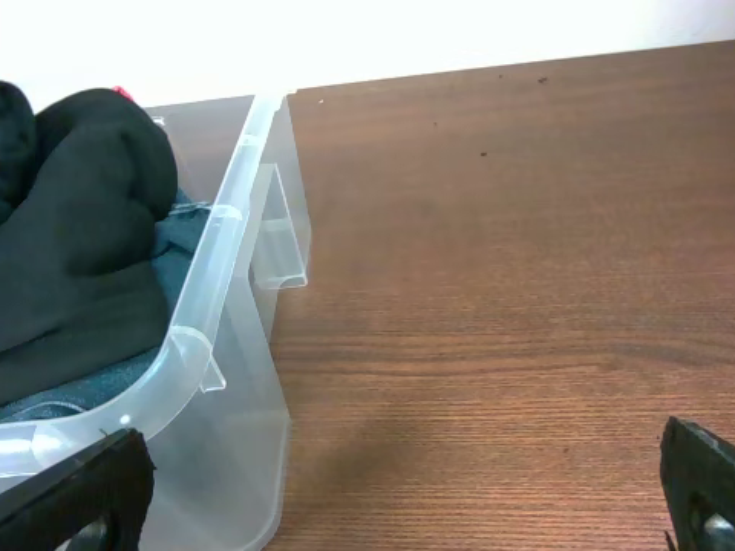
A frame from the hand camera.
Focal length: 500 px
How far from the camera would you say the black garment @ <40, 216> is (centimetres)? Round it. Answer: around 24 cm
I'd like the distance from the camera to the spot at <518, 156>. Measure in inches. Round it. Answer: around 17 in
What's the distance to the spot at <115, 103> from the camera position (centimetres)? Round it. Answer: around 29 cm
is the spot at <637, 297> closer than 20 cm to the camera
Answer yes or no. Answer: no
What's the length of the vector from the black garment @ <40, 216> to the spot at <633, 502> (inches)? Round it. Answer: around 12 in
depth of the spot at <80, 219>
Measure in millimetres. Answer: around 241 mm
